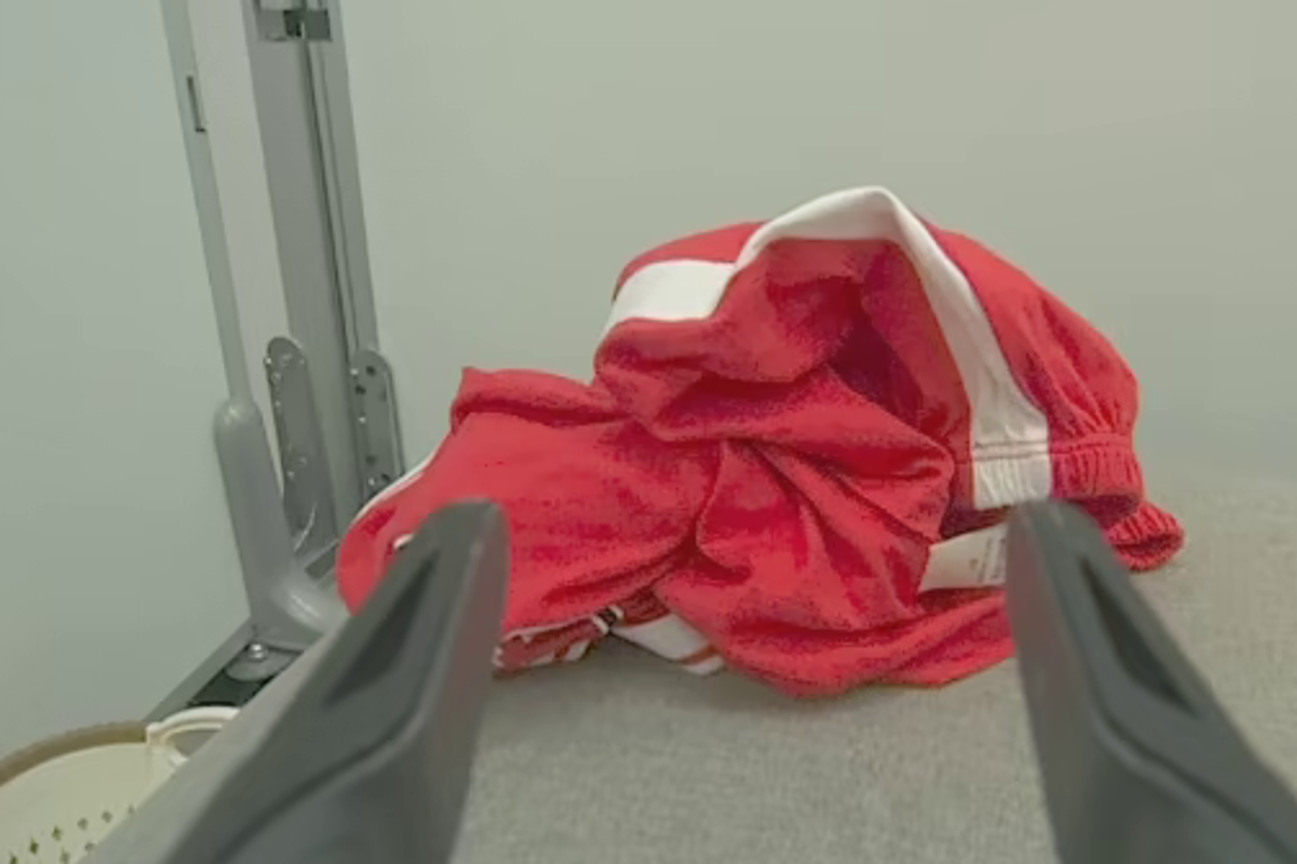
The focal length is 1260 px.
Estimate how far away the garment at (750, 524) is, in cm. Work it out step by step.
Actual size ≈ 13.3 cm
Edge pixels: (668, 246), (801, 693)
Apparent size = sqrt((801 - 668)^2 + (693 - 246)^2) = 466 px
Depth = focal length * actual size / apparent size = 1260 * 13.3 / 466 = 36.0 cm
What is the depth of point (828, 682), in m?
0.35
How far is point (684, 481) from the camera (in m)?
0.35
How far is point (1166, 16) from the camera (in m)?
0.70
